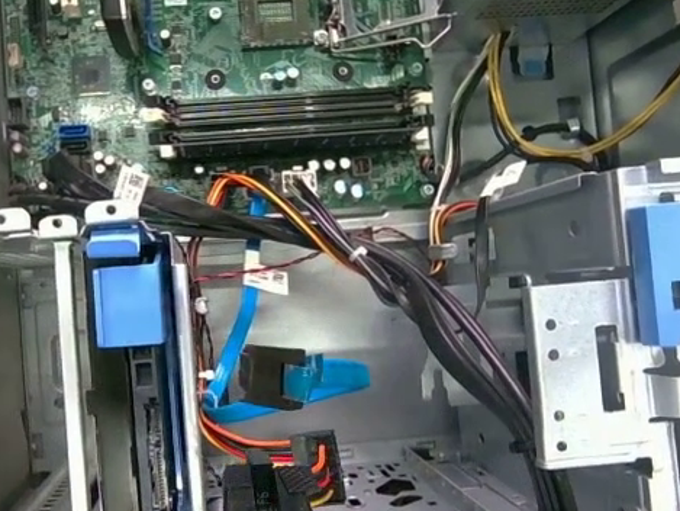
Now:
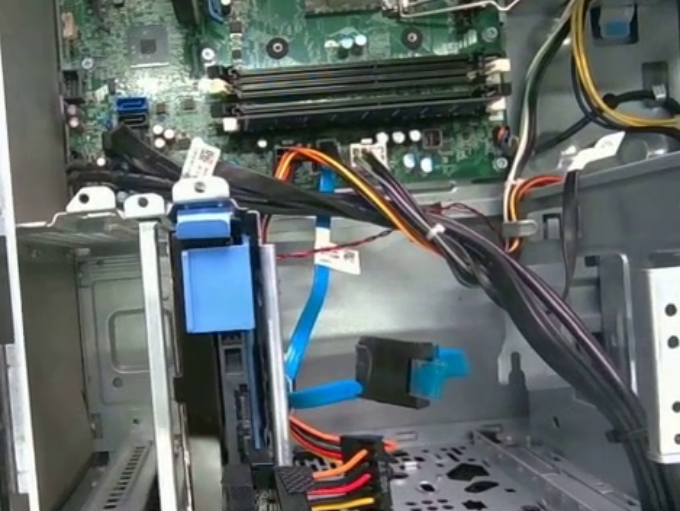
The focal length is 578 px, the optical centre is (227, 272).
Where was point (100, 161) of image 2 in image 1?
[42, 186]
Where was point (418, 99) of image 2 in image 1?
[346, 129]
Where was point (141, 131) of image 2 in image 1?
[80, 157]
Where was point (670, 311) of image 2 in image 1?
[550, 326]
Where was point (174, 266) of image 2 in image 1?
[87, 284]
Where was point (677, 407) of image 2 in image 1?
[559, 415]
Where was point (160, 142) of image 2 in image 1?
[100, 168]
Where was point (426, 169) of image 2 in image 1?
[357, 194]
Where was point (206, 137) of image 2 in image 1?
[146, 163]
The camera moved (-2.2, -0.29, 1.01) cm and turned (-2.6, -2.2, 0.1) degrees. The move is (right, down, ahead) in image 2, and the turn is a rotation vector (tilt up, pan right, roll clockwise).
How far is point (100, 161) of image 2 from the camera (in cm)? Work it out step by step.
Same point in image 1: (42, 186)
Lens distortion: small
With the camera's turn undone = (42, 186) rotated by (2.6, 2.2, -0.1) degrees = (65, 160)
Parallax in x = 65 - 100 = -35 px
Pixels from centre = 65 - 227 = -162 px
Depth = (focal length * move right - pixels from centre * move ahead) / parallax = (578 * (-2.2) - (-162) * 1.01) / (-35) = (-1271.6 - (-163.62)) / (-35) = -1107.98 / (-35) = 31.7 cm
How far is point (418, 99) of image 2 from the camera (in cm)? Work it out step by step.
Same point in image 1: (346, 129)
Lens distortion: small
With the camera's turn undone = (346, 129) rotated by (2.6, 2.2, -0.1) degrees = (371, 99)
Parallax in x = 371 - 418 = -47 px
Pixels from centre = 371 - 227 = 144 px
Depth = (focal length * move right - pixels from centre * move ahead) / parallax = (578 * (-2.2) - 144 * 1.01) / (-47) = (-1271.6 - 145.44) / (-47) = -1417.04 / (-47) = 30.1 cm
